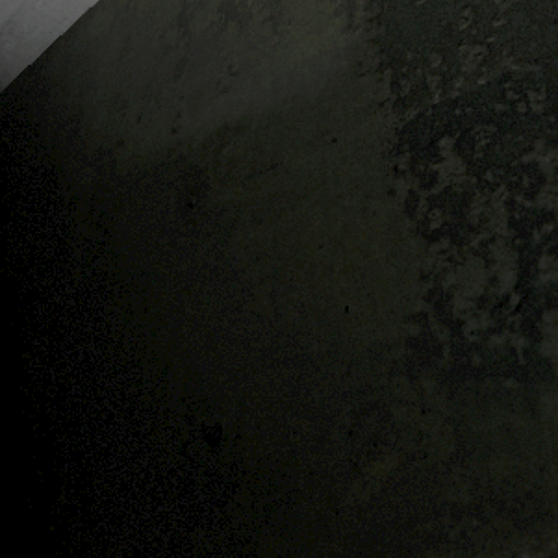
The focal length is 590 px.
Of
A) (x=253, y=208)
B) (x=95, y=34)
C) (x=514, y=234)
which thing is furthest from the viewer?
(x=95, y=34)

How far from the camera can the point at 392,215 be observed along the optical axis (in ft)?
2.99

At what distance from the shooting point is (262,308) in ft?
3.54

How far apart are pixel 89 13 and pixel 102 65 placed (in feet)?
1.03

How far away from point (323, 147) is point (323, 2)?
0.32 metres

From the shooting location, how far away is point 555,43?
762 mm

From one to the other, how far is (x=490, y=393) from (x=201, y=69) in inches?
39.5

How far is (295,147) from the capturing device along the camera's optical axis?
3.59 feet

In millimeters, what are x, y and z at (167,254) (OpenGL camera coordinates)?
(-245, 60, -1325)

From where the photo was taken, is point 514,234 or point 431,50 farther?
point 431,50

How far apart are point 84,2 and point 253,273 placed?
1.42 m

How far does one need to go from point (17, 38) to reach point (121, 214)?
1128 mm

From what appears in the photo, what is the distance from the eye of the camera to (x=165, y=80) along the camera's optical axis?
149cm

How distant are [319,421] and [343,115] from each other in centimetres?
51

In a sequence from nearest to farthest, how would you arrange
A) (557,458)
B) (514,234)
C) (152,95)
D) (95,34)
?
(557,458) < (514,234) < (152,95) < (95,34)

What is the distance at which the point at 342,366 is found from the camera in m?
0.93

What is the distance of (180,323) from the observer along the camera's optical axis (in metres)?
1.24

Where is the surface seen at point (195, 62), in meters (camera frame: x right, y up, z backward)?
(-0.20, 0.54, -1.40)

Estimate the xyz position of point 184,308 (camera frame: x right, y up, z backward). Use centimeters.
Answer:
(-19, -5, -124)

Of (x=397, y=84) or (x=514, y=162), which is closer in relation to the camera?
(x=514, y=162)

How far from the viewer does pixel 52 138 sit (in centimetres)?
194

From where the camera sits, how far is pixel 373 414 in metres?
0.88

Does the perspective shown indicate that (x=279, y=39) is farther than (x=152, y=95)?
No
